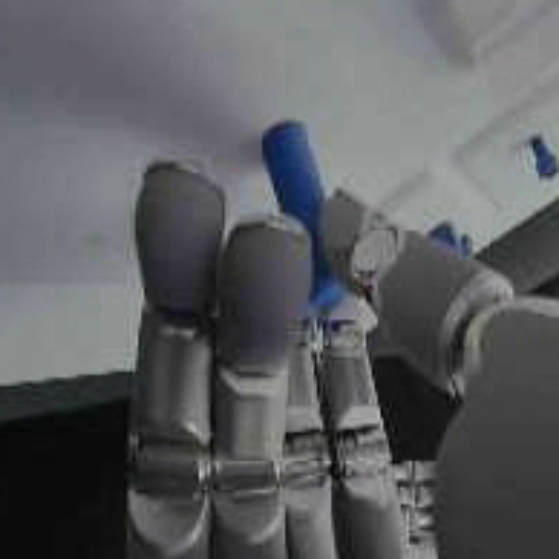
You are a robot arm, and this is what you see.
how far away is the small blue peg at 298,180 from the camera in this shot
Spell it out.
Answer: thirteen centimetres
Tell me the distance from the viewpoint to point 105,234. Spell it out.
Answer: fifteen centimetres
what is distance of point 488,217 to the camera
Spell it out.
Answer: twenty-seven centimetres
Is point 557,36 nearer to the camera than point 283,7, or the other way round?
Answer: point 283,7
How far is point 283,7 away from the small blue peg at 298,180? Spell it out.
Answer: four centimetres
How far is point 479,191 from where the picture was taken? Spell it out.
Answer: twenty-three centimetres
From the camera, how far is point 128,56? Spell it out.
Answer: ten centimetres
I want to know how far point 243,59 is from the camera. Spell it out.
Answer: twelve centimetres
